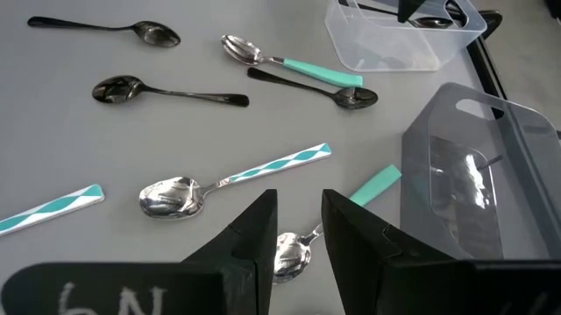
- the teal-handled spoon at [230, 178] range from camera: 11 inches.
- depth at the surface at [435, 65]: 17 inches.
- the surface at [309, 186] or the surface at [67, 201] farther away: The surface at [309, 186].
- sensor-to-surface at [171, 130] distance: 12 inches.
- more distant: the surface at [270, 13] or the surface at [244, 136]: The surface at [270, 13].
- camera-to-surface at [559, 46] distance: 90 inches.
